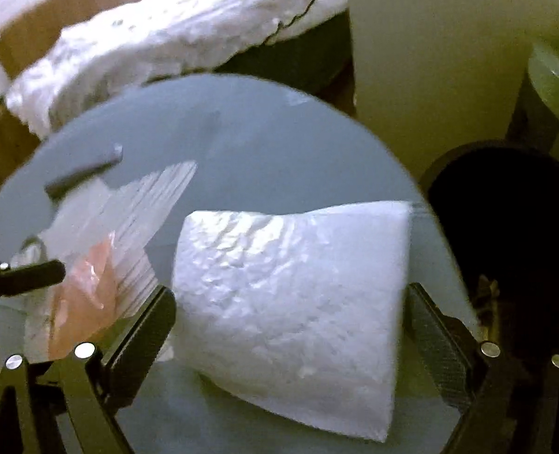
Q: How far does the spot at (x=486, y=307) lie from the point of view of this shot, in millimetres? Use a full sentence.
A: The spot at (x=486, y=307) appears at a camera distance of 331 mm.
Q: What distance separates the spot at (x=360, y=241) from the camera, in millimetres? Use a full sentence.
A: Relative to the camera, the spot at (x=360, y=241) sits at a depth of 124 mm.
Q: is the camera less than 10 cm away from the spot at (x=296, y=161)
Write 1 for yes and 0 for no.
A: 0
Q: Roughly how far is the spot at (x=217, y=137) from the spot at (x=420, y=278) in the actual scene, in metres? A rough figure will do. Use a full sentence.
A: The direct distance between the spot at (x=217, y=137) and the spot at (x=420, y=278) works out to 0.18 m.
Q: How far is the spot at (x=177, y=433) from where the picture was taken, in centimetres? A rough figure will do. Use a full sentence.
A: Looking through the camera, the spot at (x=177, y=433) is about 11 cm away.
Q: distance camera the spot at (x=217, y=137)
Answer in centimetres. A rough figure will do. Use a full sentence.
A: The camera is separated from the spot at (x=217, y=137) by 22 cm.
